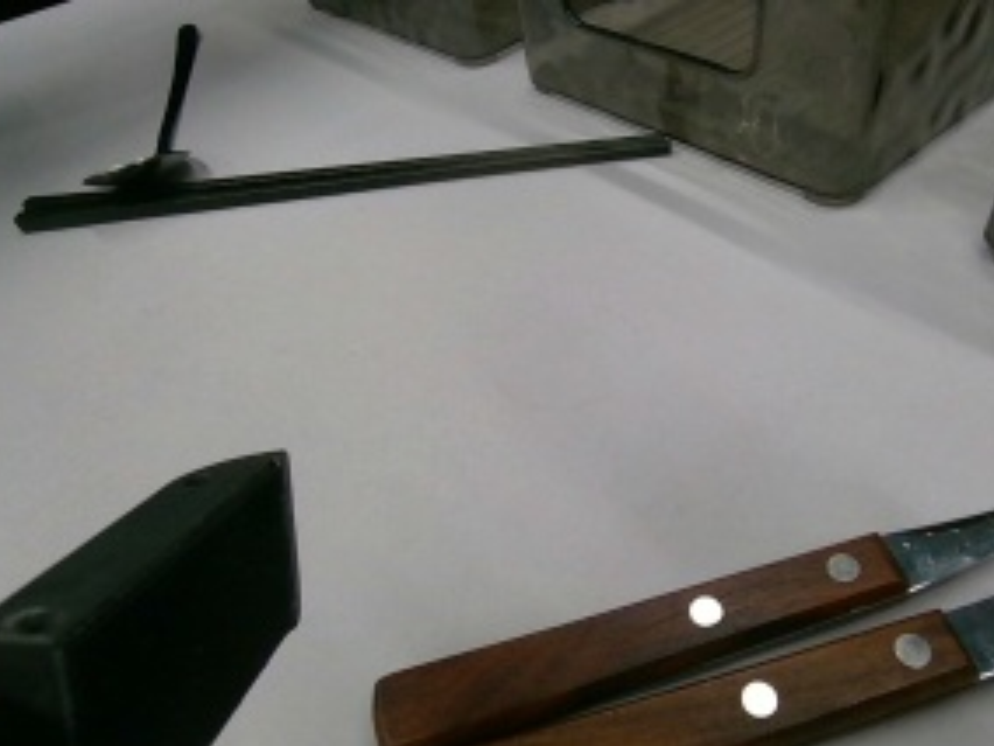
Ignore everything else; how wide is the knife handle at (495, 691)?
13 mm

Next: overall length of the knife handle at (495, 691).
96 mm

